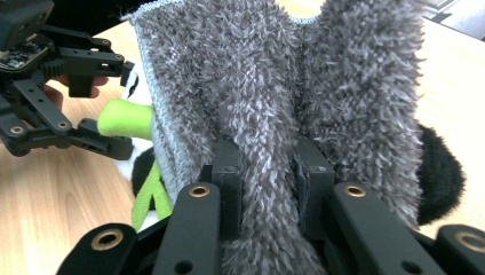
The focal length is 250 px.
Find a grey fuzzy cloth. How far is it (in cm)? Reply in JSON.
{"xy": [263, 77], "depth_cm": 9.3}
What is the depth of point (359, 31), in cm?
8.1
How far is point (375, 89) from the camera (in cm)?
8.0
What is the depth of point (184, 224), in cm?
5.8
